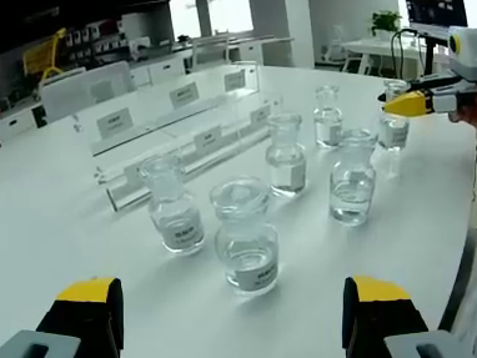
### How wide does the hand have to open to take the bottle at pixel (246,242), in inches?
1.7 inches

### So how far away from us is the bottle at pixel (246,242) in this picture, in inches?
6.7 inches

